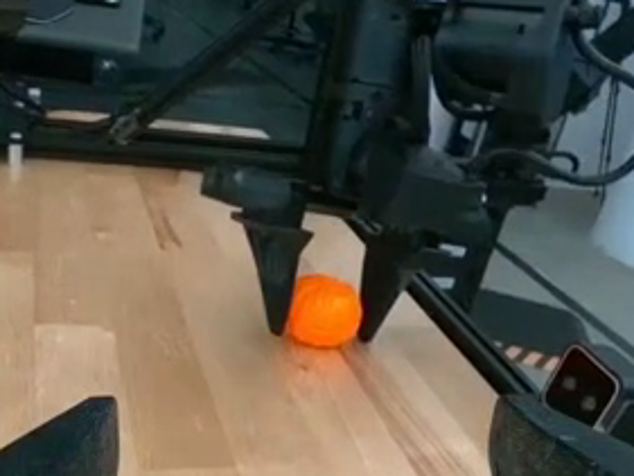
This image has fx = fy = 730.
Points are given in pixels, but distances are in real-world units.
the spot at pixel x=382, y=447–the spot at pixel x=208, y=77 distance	43.6cm.
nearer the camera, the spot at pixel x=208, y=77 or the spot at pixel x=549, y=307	The spot at pixel x=208, y=77.
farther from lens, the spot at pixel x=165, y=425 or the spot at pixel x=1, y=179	The spot at pixel x=1, y=179.
